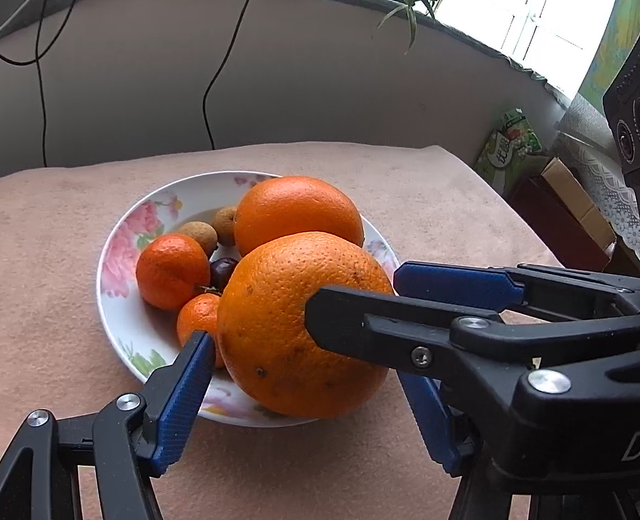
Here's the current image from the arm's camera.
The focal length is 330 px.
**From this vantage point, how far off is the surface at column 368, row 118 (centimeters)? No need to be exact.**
Somewhere near 54 cm.

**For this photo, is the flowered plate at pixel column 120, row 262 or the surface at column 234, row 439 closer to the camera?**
The surface at column 234, row 439 is closer.

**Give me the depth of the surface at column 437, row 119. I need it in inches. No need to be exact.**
It's 24 in away.

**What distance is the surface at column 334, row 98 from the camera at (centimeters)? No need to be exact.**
Roughly 48 cm.

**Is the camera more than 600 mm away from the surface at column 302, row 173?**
No.

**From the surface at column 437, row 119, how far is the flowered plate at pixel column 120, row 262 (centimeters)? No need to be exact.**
approx 65 cm

